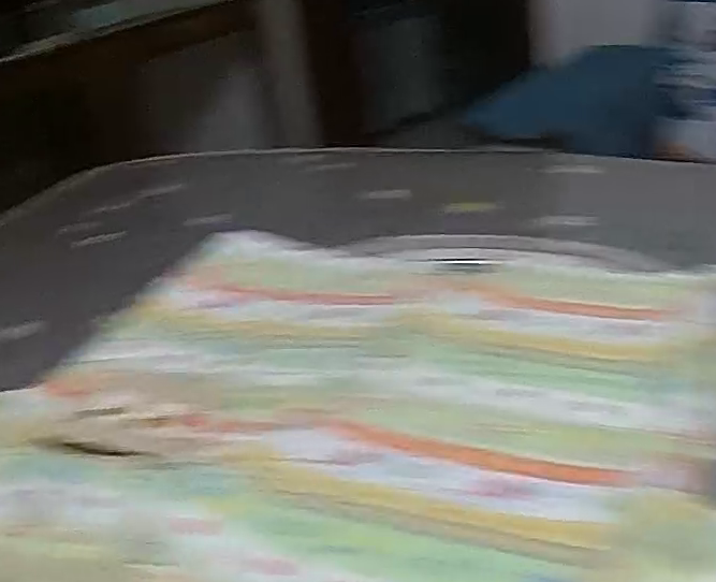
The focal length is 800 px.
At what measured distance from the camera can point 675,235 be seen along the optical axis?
45.7cm

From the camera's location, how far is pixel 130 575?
0.26 meters

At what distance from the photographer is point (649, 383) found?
319 millimetres

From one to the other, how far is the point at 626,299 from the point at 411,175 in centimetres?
28.2

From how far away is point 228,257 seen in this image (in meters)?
0.51

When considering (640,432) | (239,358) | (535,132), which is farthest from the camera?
(535,132)

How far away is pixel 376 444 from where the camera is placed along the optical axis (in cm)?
31.5

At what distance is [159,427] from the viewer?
0.35 m

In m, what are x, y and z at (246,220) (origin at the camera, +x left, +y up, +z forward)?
(0.085, 0.054, 0.605)

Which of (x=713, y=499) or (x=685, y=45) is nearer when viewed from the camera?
(x=713, y=499)

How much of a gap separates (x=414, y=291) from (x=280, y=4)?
235.0cm

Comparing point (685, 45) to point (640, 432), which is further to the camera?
point (685, 45)

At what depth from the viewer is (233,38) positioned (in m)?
2.72

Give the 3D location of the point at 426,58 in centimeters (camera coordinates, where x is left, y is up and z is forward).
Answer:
(-29.3, 109.4, 363.5)

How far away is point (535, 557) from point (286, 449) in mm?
120

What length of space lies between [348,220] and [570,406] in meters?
0.28

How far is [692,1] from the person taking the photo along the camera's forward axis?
5.626ft

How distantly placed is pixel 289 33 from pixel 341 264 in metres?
2.27

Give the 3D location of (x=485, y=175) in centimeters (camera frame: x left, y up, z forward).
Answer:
(-9.7, 9.1, 61.2)

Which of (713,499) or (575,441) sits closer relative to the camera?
(713,499)

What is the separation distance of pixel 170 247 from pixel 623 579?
17.59 inches

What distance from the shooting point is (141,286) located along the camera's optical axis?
52.5cm

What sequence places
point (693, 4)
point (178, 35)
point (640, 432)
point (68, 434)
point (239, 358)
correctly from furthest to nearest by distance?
point (178, 35)
point (693, 4)
point (239, 358)
point (68, 434)
point (640, 432)
